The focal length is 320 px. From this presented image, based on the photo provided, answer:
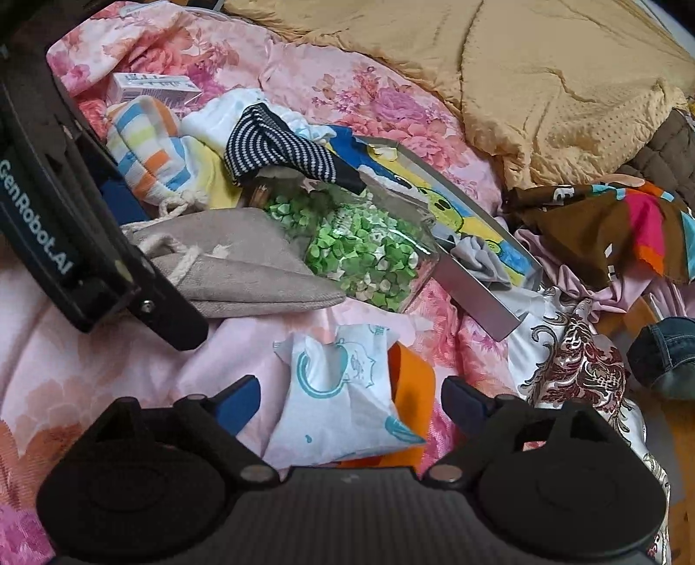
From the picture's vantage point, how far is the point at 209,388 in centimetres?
13.9

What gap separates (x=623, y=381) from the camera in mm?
249

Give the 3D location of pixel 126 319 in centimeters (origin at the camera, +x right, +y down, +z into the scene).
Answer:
(-11.5, 0.9, 13.5)

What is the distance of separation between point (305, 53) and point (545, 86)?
0.707 m

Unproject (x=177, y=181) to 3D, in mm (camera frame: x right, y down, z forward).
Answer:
(-116, -80, 181)

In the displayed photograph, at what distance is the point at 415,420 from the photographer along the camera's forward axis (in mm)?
169

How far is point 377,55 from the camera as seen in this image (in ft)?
2.027

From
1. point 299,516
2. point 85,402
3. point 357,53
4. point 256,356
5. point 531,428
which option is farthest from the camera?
point 357,53

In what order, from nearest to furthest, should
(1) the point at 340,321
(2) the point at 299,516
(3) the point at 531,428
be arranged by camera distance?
(2) the point at 299,516 < (3) the point at 531,428 < (1) the point at 340,321

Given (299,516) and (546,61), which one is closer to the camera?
(299,516)

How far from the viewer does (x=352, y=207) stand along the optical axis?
0.269 meters

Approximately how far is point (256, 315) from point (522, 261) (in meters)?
0.454

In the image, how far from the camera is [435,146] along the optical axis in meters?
0.605

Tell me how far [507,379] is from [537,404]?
4.6cm

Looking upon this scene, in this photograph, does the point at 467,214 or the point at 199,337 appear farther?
the point at 467,214

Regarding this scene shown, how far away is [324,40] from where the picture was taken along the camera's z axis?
610 millimetres

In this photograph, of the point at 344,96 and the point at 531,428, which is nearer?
the point at 531,428

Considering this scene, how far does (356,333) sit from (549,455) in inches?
4.81

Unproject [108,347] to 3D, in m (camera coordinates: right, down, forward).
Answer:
(-0.118, 0.022, 0.122)

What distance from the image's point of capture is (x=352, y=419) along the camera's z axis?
0.133 m

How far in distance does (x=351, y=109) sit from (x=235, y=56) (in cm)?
26.2

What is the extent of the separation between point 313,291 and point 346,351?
40 mm

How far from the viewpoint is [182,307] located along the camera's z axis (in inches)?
4.04
